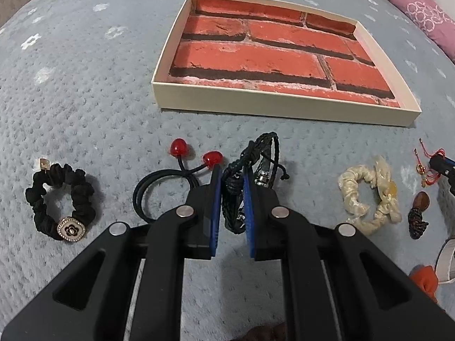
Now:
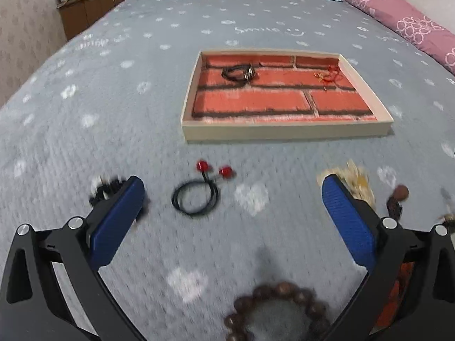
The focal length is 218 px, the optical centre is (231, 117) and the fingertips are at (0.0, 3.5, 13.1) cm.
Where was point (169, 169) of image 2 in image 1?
[132, 149]
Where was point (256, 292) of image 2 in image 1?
[250, 336]
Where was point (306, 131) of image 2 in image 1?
[323, 109]
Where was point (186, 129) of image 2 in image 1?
[159, 89]
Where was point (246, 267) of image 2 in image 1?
[237, 303]
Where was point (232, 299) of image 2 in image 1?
out of view
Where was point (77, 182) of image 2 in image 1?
[17, 162]
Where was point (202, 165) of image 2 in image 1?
[179, 146]
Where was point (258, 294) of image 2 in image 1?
[253, 339]
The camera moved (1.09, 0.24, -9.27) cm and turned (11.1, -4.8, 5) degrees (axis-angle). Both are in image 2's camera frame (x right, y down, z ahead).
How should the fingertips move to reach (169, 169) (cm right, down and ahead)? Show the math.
Match in image 1: (132, 149)
Lens distortion: small
Corrected for the turn = (132, 149) rotated by (-11.1, 4.8, -5) degrees = (154, 200)
Parallax in y = 200 - 169 = 31 px
Pixels from centre = 200 - 117 = 83 px
Depth = (focal length * move down - pixels from centre * move ahead) / parallax = (218 * 0.24 - 83 * (-9.27)) / 31 = (52.32 - (-769.41)) / 31 = 821.73 / 31 = 26.5 cm
Right of the camera: about -8.0 cm
Down from the camera: about 6.7 cm
Offset = (right, down, depth) - fingertips = (-8.0, 6.7, 26.5) - (0.0, 3.5, 13.1) = (-8.0, 3.2, 13.4) cm
Between the fingers? no
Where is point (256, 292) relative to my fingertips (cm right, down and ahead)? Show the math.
Match in image 1: (250, 336)
Lens distortion: too large to triangulate
Depth: about 14.5 cm
Right of the camera: about 2.2 cm
Down from the camera: about 15.6 cm
Offset = (right, down, depth) - fingertips = (2.2, 15.6, 14.5) - (0.0, 3.5, 13.1) = (2.2, 12.1, 1.4) cm
Between the fingers? no
